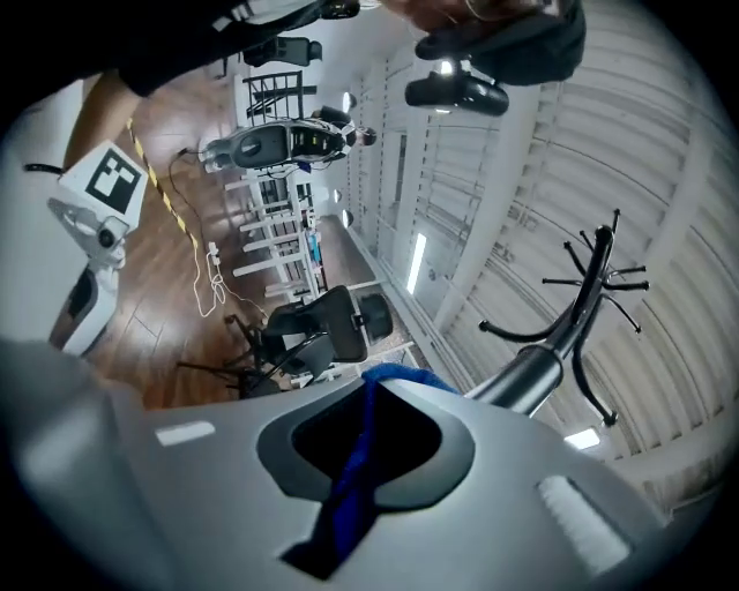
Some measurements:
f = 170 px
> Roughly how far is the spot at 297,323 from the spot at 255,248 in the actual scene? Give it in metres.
around 0.96 m
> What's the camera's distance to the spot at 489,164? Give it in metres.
around 1.72 m
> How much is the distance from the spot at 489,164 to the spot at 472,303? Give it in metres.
around 2.10 m
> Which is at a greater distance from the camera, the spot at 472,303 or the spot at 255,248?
the spot at 472,303
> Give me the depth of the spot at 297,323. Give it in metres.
around 1.13 m
